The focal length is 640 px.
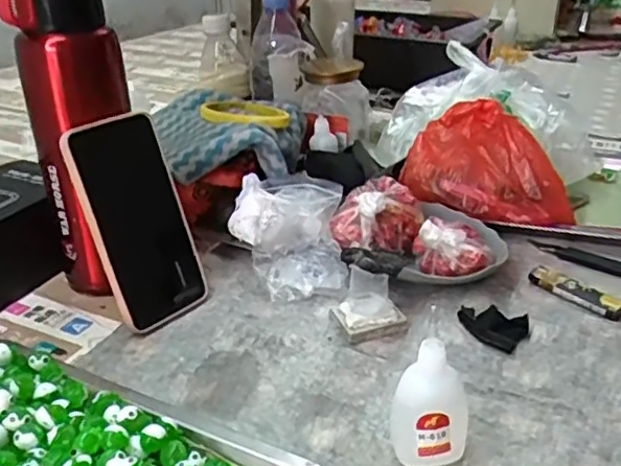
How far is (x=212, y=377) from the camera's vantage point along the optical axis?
1.489ft

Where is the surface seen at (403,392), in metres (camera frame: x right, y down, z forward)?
(0.054, 0.092, 0.370)

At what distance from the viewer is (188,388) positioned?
0.446 m

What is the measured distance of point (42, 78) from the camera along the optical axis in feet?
1.569

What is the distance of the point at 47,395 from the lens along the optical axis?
397mm

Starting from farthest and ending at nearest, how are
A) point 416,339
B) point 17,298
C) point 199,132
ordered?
point 199,132, point 17,298, point 416,339

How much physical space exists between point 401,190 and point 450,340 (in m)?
0.153

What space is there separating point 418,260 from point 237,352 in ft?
0.628

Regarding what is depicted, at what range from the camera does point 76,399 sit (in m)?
0.397

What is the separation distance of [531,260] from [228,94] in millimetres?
384

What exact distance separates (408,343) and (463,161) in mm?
209

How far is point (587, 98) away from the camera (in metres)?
1.005

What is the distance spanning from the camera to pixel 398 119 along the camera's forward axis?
75.2 centimetres

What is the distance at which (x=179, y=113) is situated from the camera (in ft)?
2.298

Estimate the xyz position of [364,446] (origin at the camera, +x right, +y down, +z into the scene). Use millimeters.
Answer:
(33, 133, 396)

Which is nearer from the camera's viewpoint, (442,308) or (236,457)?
(236,457)

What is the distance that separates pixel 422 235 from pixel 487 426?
0.621 feet

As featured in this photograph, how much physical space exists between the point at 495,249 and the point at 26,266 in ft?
1.324

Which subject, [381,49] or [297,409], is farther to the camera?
[381,49]

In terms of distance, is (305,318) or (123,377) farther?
(305,318)

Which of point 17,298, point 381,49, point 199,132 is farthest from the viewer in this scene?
point 381,49

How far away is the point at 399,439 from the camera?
37.6 centimetres

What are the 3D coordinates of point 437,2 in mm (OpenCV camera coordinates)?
(352, -638, 1768)
